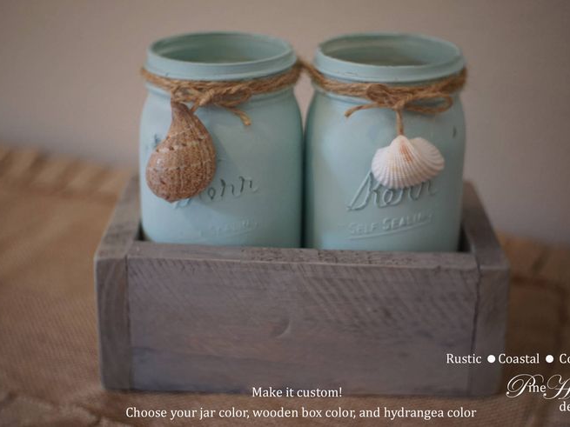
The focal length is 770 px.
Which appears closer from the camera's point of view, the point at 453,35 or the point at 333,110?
the point at 333,110

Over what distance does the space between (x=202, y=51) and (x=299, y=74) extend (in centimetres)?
9

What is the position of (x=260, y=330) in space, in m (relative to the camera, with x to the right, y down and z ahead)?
(-0.02, 0.09, 0.58)

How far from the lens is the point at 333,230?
603 millimetres

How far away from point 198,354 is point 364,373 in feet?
0.42

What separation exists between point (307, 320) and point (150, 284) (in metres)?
0.12

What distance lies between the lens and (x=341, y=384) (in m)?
0.60

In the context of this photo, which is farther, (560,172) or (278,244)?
(560,172)

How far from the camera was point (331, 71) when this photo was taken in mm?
576

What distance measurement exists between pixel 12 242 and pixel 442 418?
0.50 m

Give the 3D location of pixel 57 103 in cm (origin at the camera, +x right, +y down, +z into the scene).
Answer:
(-30, -14, 100)

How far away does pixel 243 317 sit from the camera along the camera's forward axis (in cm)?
58

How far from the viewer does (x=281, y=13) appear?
87 centimetres

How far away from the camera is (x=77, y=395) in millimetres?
602

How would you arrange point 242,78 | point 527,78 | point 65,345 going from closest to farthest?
point 242,78
point 65,345
point 527,78

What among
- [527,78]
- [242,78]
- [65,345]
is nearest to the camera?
[242,78]

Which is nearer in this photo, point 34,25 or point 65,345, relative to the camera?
point 65,345

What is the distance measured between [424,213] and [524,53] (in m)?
0.32

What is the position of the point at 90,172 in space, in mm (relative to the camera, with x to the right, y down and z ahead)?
(-244, -51, 967)

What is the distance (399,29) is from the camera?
2.78 feet

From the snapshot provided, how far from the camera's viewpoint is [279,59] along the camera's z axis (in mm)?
577

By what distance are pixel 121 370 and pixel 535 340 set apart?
362 mm

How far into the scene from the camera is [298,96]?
3.06 ft
